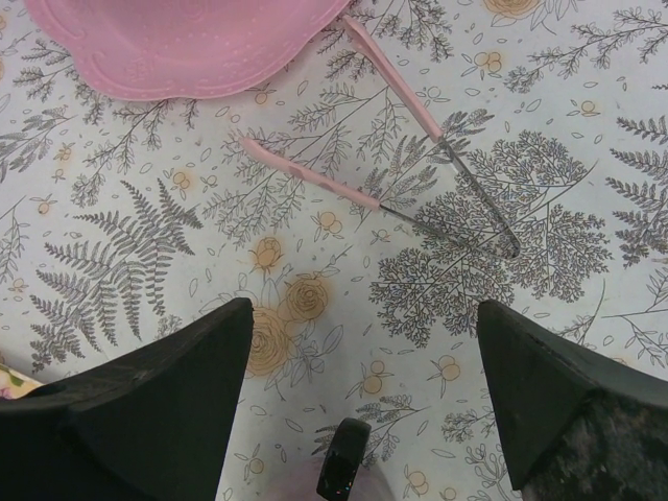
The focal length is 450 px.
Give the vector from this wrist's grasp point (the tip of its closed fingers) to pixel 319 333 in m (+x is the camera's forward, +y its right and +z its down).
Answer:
(0.135, -0.018, 0.032)

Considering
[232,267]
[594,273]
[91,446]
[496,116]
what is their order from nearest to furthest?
1. [91,446]
2. [594,273]
3. [496,116]
4. [232,267]

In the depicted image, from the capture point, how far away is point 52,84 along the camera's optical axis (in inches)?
13.80

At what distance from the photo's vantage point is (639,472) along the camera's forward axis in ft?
0.193

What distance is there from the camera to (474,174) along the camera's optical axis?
27.5cm

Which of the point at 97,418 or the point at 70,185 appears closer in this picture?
the point at 97,418

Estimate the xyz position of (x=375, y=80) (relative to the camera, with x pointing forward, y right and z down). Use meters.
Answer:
(0.297, 0.028, -0.112)

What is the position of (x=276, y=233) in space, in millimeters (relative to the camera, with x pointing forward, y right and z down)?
(298, -37, -11)

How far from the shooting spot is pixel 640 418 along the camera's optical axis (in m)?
0.058

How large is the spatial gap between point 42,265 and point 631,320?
1.274 feet

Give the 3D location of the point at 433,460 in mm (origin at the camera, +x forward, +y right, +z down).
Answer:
(260, 59, 124)

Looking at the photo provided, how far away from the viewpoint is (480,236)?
0.885 ft

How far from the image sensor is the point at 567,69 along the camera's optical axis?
0.887 ft

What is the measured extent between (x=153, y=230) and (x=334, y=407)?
17.0 cm

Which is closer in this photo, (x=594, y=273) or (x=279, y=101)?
(x=594, y=273)

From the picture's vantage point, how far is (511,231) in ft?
0.871

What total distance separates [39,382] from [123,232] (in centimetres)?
11.8

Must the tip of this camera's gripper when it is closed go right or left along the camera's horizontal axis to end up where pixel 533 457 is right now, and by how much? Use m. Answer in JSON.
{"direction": "right", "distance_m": 0.035}

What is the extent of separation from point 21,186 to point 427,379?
0.320m

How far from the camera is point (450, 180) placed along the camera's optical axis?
10.94 inches

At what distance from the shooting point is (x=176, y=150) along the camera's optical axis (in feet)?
1.054

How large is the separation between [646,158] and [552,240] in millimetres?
74

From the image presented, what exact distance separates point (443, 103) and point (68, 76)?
27.6 cm

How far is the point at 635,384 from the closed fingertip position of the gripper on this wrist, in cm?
8.5

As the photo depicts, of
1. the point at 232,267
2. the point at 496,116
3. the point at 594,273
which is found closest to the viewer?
the point at 594,273

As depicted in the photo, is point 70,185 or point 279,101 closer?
point 279,101

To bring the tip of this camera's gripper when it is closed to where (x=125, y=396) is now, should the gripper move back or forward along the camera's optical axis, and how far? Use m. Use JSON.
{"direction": "back", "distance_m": 0.073}
